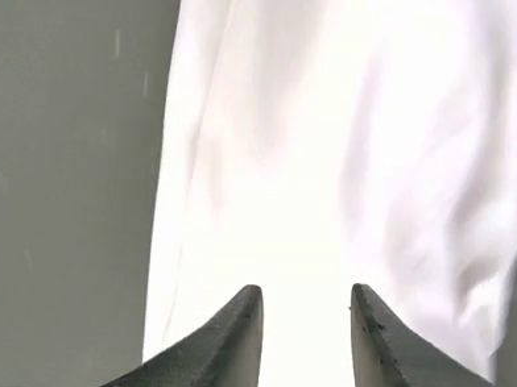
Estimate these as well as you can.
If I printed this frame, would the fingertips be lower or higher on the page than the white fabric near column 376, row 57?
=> lower
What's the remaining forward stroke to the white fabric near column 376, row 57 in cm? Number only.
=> 8.6
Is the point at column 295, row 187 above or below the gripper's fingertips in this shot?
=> above
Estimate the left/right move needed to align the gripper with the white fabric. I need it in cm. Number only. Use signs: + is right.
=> +2.5
